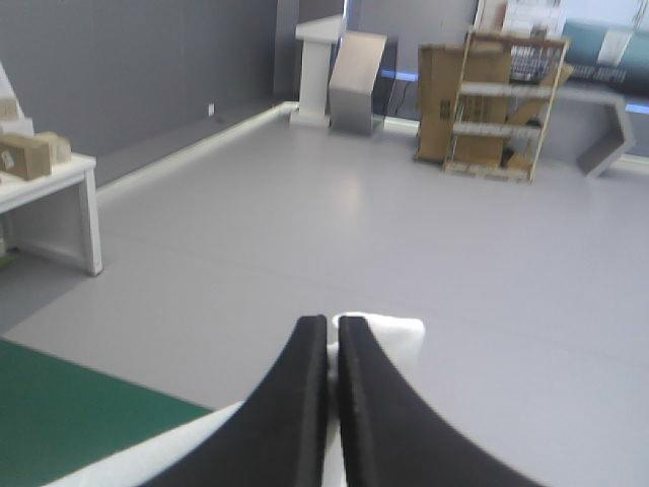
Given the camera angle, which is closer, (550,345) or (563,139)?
(550,345)

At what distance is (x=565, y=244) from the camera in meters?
3.380

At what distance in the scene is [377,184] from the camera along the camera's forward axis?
13.532ft

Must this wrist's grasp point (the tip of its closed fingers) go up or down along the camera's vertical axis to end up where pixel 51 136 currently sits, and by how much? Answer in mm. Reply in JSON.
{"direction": "up", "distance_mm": 391}

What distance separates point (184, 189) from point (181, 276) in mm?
1211

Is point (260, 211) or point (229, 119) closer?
point (260, 211)

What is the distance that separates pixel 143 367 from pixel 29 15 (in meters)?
2.018

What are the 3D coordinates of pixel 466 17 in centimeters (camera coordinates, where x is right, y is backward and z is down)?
(152.3, -535.9, -214.4)

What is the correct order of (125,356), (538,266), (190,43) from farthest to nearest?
(190,43), (538,266), (125,356)

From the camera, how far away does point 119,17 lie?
132.72 inches

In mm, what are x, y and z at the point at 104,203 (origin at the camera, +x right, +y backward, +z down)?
(-1418, -3270, -106)

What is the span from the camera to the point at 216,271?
2.630 meters

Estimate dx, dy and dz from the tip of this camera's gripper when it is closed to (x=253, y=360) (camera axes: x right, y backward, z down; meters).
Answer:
(-0.286, -1.904, 0.537)

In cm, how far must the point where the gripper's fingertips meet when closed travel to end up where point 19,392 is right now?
83.4

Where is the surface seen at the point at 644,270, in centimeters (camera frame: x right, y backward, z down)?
(199.9, -315.1, 31.6)

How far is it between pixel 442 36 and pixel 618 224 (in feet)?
9.289

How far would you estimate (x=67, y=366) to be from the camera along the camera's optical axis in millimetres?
835

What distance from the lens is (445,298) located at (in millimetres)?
2612

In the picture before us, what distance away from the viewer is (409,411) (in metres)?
0.078

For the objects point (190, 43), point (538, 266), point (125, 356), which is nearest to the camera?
point (125, 356)

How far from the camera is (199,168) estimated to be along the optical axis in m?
4.037

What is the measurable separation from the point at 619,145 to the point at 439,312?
10.186ft

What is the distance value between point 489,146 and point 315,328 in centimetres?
486.9

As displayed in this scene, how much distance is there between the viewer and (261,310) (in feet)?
7.696

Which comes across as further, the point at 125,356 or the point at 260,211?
the point at 260,211

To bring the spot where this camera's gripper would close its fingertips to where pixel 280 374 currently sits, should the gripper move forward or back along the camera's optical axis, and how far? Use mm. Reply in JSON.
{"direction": "back", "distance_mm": 32}

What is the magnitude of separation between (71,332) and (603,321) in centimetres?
250.1
